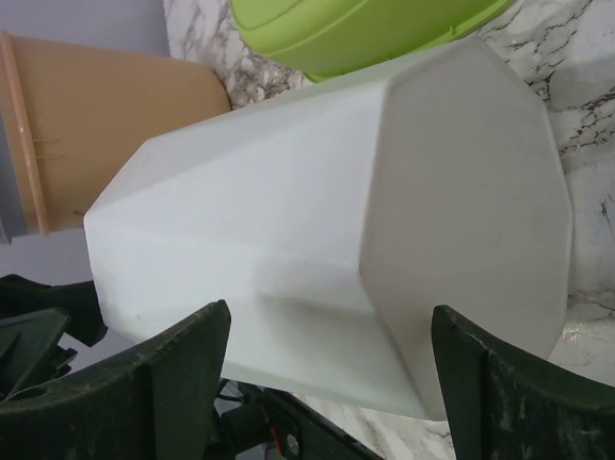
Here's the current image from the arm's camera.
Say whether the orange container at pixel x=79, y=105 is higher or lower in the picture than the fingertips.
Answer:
Higher
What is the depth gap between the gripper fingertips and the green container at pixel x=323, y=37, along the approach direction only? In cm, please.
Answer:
Approximately 21.4 cm
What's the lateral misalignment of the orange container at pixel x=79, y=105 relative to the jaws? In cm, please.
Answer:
27.7 cm left
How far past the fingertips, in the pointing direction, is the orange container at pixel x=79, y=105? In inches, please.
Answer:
Approximately 13.1 in
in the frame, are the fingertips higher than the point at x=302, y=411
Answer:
Yes
